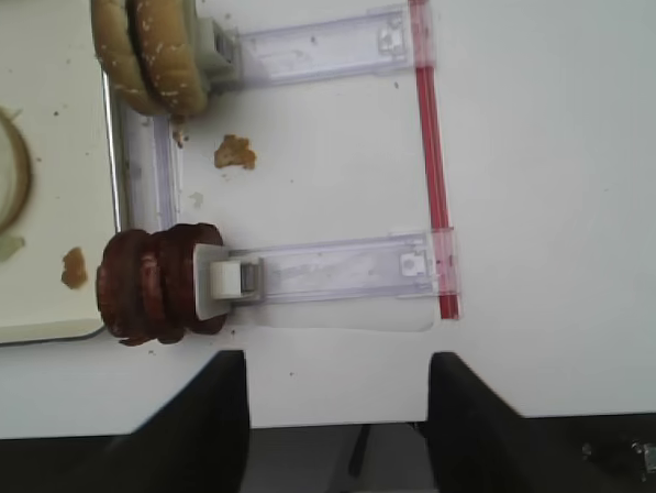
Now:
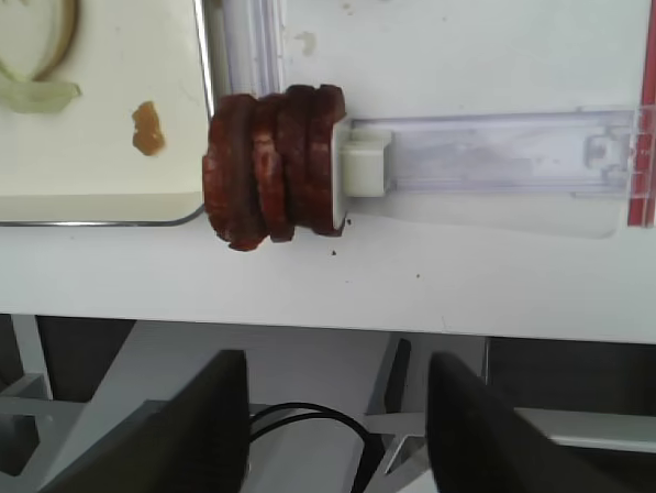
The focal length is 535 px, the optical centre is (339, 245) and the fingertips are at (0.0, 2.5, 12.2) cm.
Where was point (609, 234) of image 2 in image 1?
[428, 327]
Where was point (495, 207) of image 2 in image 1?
[342, 311]
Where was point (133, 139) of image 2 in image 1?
[62, 276]
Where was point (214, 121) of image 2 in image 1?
[109, 243]
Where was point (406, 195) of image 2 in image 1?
[275, 306]
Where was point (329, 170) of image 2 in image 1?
[192, 275]
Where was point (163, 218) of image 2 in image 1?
[77, 334]
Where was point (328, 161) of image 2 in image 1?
[191, 269]
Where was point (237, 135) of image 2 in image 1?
[129, 257]
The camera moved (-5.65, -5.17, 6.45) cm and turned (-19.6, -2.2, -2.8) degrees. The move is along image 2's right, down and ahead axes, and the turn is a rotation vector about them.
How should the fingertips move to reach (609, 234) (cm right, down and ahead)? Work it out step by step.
Match in image 1: (428, 327)
Lens distortion: small
With the camera's turn undone = (428, 327) rotated by (19.6, 2.2, 2.8) degrees = (450, 147)
Parallax in x = 450 - 609 = -159 px
Pixels from centre = 450 - 339 = 111 px
Depth = (focal length × move right - pixels from centre × move ahead) / parallax = (535 × (-5.65) - 111 × 6.45) / (-159) = (-3022.75 - 715.95) / (-159) = -3738.7 / (-159) = 23.5 cm
Right of the camera ≈ 11.7 cm
Down from the camera ≈ -0.4 cm
From the fingertips = (right, down, depth) - fingertips = (11.7, -0.4, 23.5) - (0.0, 2.5, 12.2) = (11.7, -2.9, 11.3) cm
Between the fingers? no
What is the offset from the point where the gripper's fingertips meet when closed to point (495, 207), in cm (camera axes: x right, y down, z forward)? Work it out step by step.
Match in image 1: (342, 311)
Lens distortion: small
With the camera's turn undone = (342, 311) rotated by (19.6, 2.2, 2.8) degrees = (364, 126)
Parallax in x = 364 - 495 = -131 px
Pixels from centre = 364 - 339 = 25 px
Depth = (focal length × move right - pixels from centre × move ahead) / parallax = (535 × (-5.65) - 25 × 6.45) / (-131) = (-3022.75 - 161.25) / (-131) = -3184 / (-131) = 24.3 cm
Right of the camera = (x - centre x) × depth / focal length = (495 - 339) × 24.3 / 535 = 7.1 cm
Down from the camera = (y - centre y) × depth / focal length = (207 - 245) × 24.3 / 535 = -1.7 cm
From the fingertips = (right, down, depth) - fingertips = (7.1, -1.7, 24.3) - (0.0, 2.5, 12.2) = (7.1, -4.2, 12.1) cm
Between the fingers? no
